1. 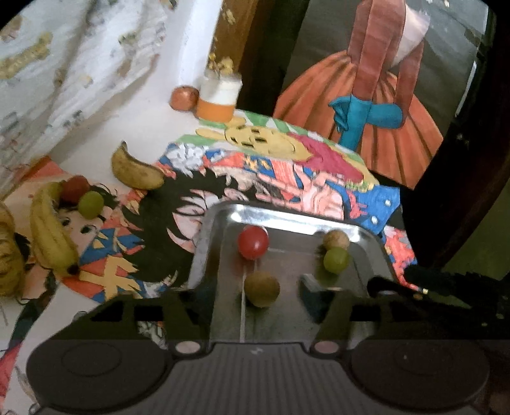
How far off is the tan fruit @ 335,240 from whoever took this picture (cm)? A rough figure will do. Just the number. 23
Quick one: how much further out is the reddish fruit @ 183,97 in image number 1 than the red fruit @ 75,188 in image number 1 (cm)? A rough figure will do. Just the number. 25
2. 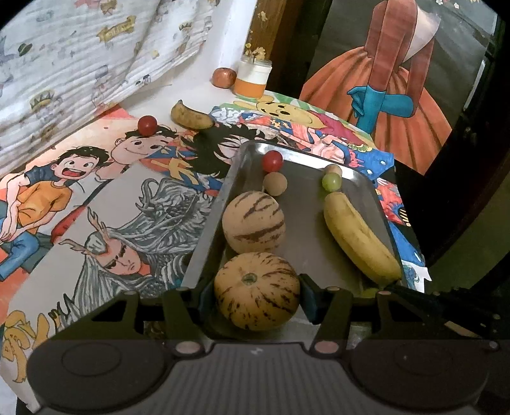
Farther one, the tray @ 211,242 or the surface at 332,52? surface at 332,52
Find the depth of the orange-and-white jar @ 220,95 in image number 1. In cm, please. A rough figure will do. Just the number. 41
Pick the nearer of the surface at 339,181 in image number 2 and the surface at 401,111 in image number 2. surface at 339,181 in image number 2
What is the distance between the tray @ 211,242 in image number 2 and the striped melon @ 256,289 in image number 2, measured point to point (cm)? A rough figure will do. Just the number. 8
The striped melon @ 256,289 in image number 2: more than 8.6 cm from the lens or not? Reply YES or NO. YES
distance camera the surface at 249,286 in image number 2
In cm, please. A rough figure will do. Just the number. 12
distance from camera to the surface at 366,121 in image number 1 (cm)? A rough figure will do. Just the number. 66
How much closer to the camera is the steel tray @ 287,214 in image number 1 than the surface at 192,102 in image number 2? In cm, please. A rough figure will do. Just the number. 18
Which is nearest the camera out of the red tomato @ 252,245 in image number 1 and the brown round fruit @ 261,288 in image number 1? brown round fruit
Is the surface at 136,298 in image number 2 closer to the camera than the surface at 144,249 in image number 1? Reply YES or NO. YES
